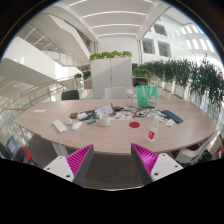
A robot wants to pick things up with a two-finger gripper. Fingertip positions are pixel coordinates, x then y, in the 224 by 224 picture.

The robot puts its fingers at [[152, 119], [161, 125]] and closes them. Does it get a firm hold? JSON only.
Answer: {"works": true}

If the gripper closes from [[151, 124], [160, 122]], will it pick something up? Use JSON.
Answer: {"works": true}

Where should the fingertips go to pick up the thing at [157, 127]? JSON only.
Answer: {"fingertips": [[150, 123], [159, 122]]}

